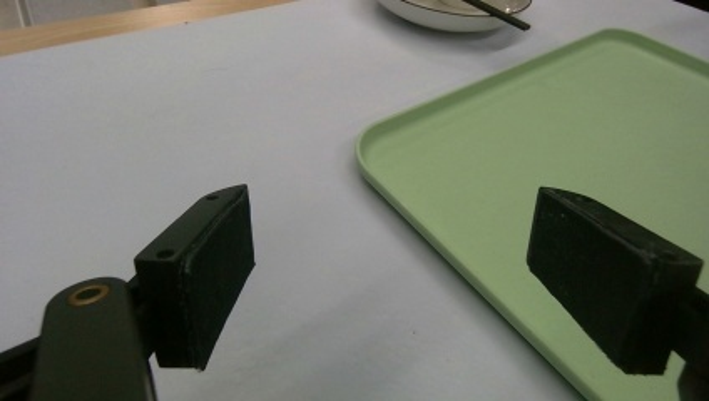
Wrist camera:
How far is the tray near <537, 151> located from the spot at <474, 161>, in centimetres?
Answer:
Approx. 5.3 cm.
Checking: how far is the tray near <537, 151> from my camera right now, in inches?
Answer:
Approx. 10.2 in.
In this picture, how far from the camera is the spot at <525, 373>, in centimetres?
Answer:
Approx. 16.2 cm.
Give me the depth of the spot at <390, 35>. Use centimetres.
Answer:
Approx. 36.2 cm.
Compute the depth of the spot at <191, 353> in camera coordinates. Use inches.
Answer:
Approx. 2.7 in.
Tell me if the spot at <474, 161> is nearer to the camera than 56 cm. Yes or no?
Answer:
Yes.
